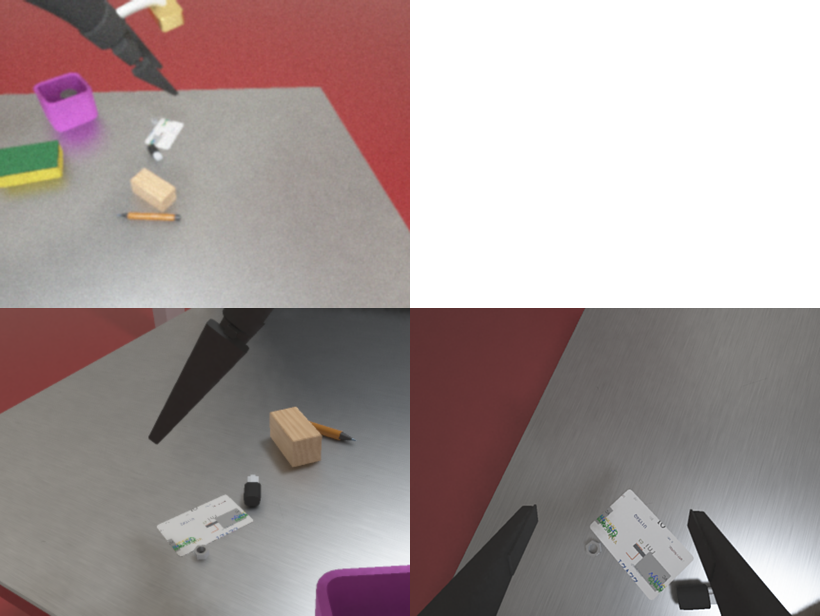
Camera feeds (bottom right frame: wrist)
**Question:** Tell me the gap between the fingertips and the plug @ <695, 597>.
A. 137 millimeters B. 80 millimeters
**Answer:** A.

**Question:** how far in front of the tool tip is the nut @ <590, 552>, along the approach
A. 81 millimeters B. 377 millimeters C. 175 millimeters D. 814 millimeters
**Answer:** A.

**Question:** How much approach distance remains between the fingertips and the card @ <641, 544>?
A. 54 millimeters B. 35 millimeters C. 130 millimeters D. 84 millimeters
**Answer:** D.

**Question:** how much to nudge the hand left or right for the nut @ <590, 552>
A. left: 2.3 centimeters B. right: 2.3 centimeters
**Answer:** A.

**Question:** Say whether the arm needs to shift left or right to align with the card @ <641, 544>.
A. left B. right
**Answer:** B.

